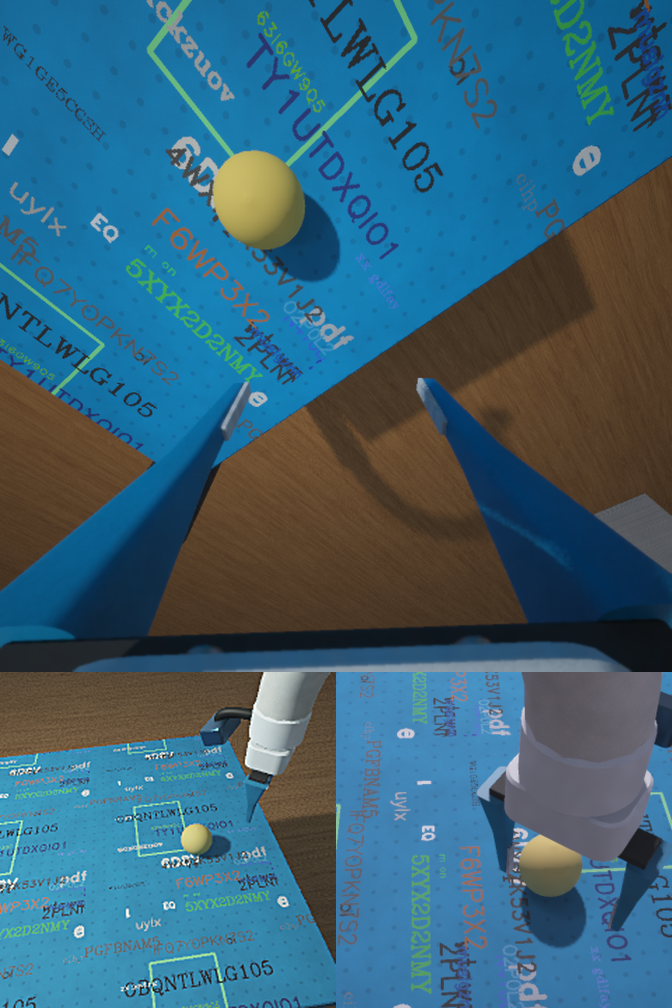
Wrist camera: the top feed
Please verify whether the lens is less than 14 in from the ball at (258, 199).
yes
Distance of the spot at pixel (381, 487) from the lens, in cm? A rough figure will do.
128 cm
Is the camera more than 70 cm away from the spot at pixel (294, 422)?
yes
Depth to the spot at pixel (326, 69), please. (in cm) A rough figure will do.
16 cm
